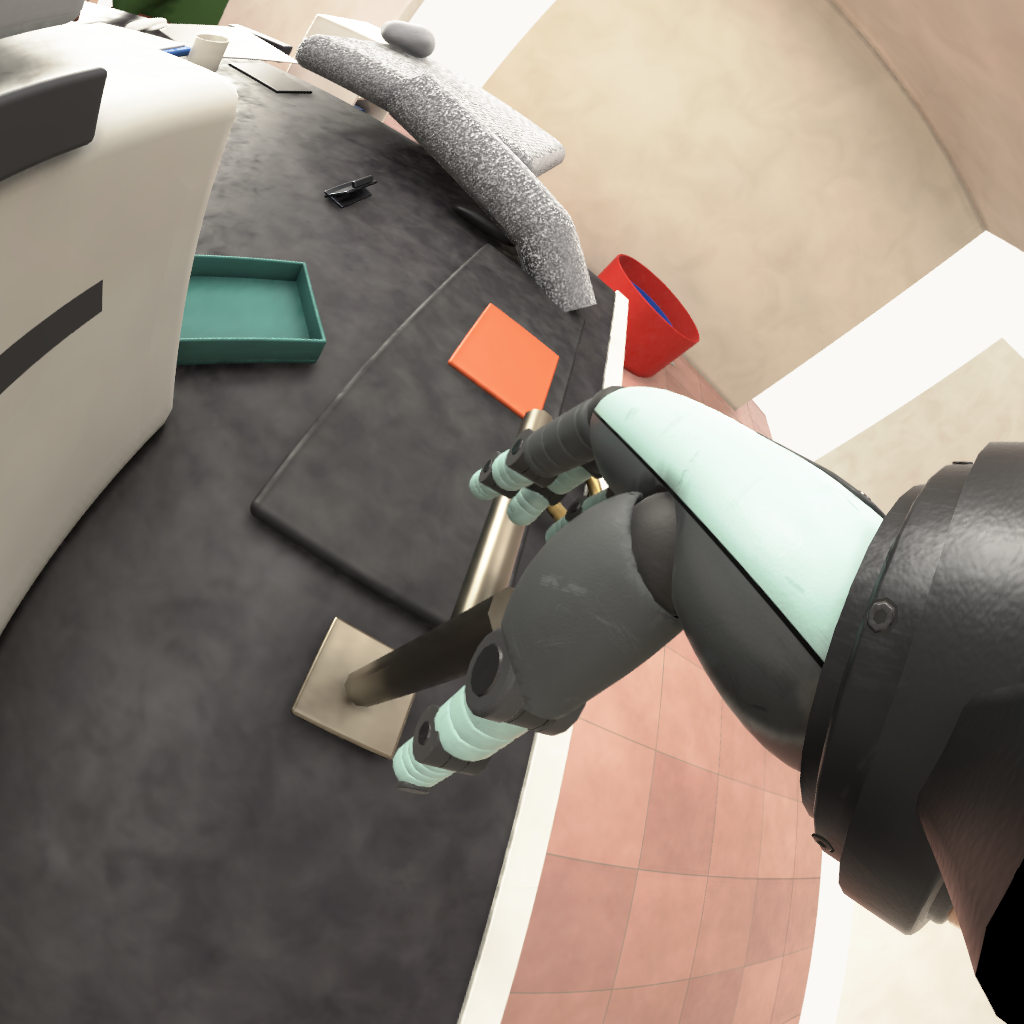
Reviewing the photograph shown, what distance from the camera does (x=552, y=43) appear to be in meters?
2.140

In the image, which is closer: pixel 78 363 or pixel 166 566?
pixel 78 363

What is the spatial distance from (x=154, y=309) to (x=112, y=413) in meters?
0.072

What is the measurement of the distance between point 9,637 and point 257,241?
0.505 metres

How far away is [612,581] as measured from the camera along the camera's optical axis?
7.6 cm

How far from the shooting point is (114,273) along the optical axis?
14.7cm

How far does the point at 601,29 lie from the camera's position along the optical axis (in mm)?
1992

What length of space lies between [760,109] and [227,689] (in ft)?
12.862

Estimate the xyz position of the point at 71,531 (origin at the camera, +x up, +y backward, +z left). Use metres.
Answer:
(-0.014, -0.239, 0.316)

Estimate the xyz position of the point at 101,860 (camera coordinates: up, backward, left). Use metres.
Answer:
(-0.217, -0.159, 0.255)

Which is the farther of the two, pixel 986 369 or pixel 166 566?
pixel 986 369

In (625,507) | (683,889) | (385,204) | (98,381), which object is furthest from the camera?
(683,889)

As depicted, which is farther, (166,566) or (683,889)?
(683,889)

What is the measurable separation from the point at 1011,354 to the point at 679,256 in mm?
3832

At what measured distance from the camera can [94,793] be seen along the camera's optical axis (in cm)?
18.0

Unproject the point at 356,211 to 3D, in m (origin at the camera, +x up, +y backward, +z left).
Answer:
(0.467, -0.614, 0.242)

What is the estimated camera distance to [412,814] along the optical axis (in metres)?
0.305

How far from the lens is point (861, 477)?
4086 mm

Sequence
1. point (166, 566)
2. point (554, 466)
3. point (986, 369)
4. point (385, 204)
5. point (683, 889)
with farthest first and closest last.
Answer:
1. point (986, 369)
2. point (683, 889)
3. point (385, 204)
4. point (166, 566)
5. point (554, 466)

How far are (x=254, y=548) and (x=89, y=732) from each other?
0.620ft

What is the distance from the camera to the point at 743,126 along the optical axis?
2.267 m

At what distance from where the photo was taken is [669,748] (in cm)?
158.7

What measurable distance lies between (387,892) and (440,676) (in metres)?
0.212
